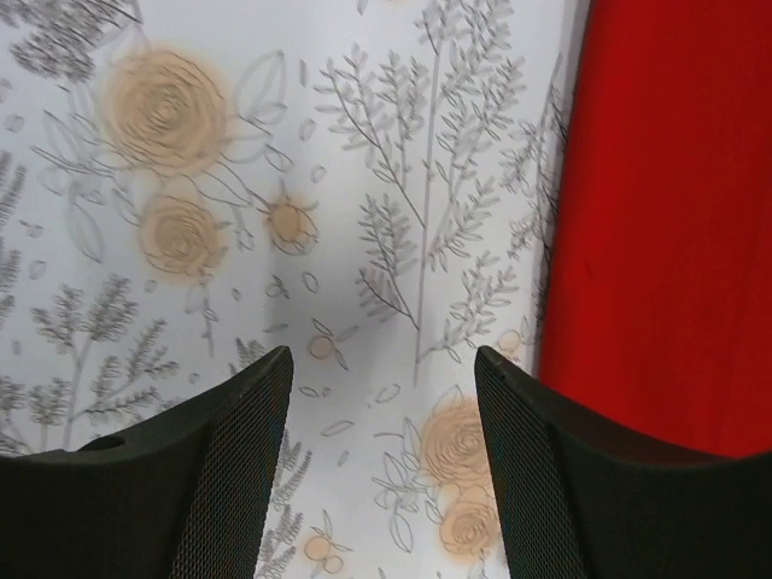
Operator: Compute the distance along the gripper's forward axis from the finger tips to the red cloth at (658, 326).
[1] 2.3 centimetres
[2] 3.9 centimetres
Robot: 2
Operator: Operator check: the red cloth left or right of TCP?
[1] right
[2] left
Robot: 1
